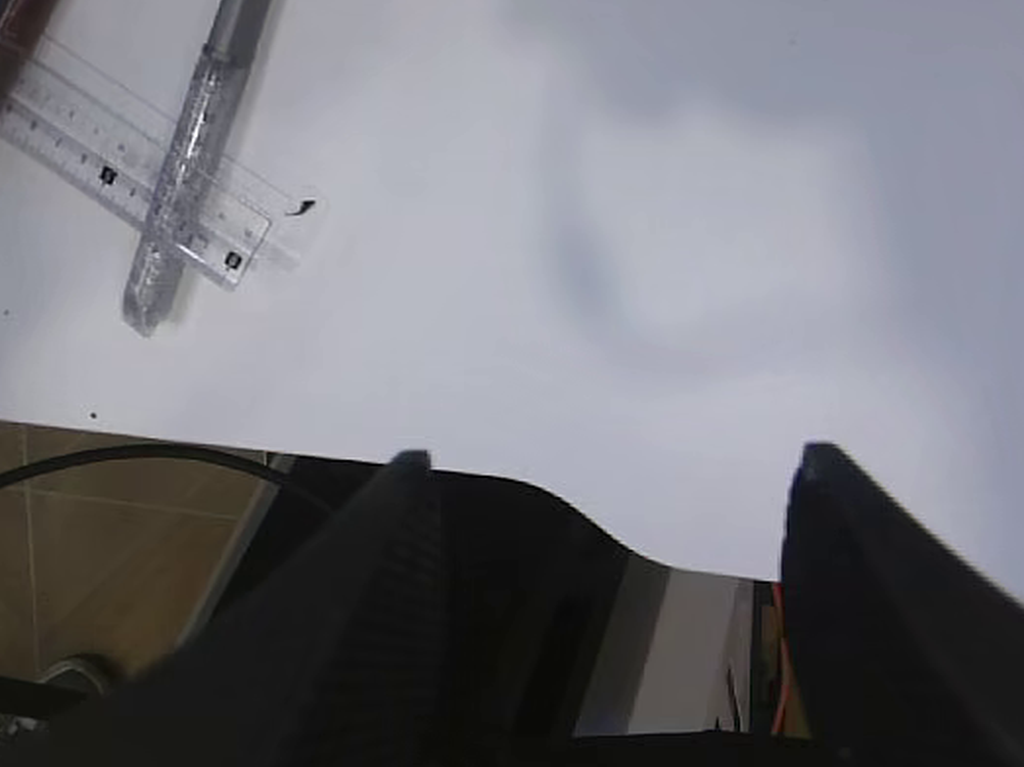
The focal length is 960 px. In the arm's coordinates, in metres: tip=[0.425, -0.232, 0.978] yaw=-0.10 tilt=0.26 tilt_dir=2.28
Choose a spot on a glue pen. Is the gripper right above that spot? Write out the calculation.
Glue pen: at (224, 65)
Going straight down, the gripper lands at: (711, 209)
Gap right in the image ~ -0.154 m
Gap up in the image ~ 0.043 m
Image right, in the arm's axes = (cos(yaw), sin(yaw)) = (cos(-0.10), sin(-0.10)) = (0.995, -0.100)
Image up, in the arm's axes = (-sin(yaw), cos(yaw)) = (0.100, 0.995)
Move = gap right * image right + gap up * image up = -0.154 * (0.995, -0.100) + 0.043 * (0.100, 0.995) = (-0.149, 0.058) m
Target = tip + move = (0.425, -0.232) + (-0.149, 0.058) = (0.276, -0.174) m
Distance to move = sqrt((-0.149)**2 + 0.058**2) = 0.160 m
Lined up (within 0.02 m)? 0.160 >= 0.02, so no
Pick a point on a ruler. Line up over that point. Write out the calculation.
Ruler: at (89, 141)
Going straight down, the gripper lands at: (711, 209)
Gap right in the image ~ -0.206 m
Gap up in the image ~ 0.018 m
Image right, in the arm's axes = (cos(yaw), sin(yaw)) = (cos(-0.10), sin(-0.10)) = (0.995, -0.100)
Image up, in the arm's axes = (-sin(yaw), cos(yaw)) = (0.100, 0.995)
Move = gap right * image right + gap up * image up = -0.206 * (0.995, -0.100) + 0.018 * (0.100, 0.995) = (-0.203, 0.039) m
Target = tip + move = (0.425, -0.232) + (-0.203, 0.039) = (0.222, -0.193) m
Distance to move = sqrt((-0.203)**2 + 0.039**2) = 0.207 m
Lined up to begin with (within 0.02 m)? 0.207 >= 0.02, so no
